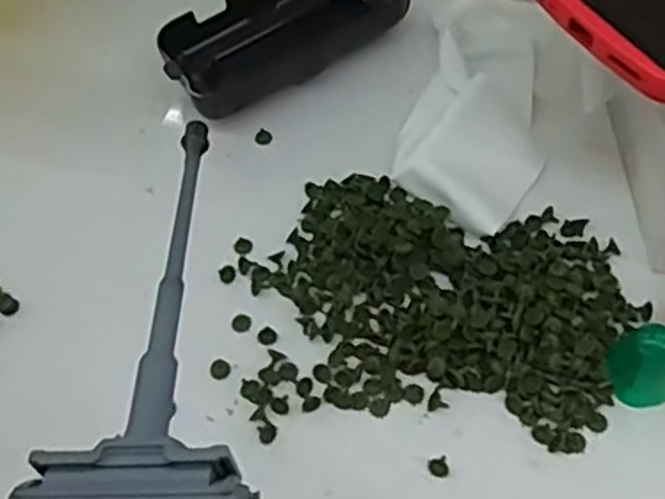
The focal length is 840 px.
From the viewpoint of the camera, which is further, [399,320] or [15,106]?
[15,106]

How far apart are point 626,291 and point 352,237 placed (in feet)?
0.338

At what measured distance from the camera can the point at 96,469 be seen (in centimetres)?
18.3

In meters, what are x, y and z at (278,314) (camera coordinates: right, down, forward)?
(-0.020, 0.024, 0.312)

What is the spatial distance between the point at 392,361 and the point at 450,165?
0.084 meters

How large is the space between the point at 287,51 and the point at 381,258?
11.7cm

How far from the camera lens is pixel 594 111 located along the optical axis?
354 mm

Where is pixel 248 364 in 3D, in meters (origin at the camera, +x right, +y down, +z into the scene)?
(-0.030, 0.042, 0.303)

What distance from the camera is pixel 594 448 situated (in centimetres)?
27.9

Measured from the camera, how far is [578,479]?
27.5 cm

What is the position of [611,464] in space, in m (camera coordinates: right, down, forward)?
(0.093, 0.071, 0.275)

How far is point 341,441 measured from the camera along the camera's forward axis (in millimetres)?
286

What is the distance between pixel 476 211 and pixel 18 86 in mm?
217

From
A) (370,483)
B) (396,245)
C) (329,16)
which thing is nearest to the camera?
(370,483)

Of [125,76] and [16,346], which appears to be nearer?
[16,346]

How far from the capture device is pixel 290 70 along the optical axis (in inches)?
14.60

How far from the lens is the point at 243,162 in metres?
0.351

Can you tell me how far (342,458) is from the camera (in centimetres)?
28.3

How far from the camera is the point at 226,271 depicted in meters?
0.321

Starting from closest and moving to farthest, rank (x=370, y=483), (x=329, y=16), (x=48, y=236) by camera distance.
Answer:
(x=370, y=483) < (x=48, y=236) < (x=329, y=16)

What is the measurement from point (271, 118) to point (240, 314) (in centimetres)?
9.5

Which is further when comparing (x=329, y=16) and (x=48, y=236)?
(x=329, y=16)

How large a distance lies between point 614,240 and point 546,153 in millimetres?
48
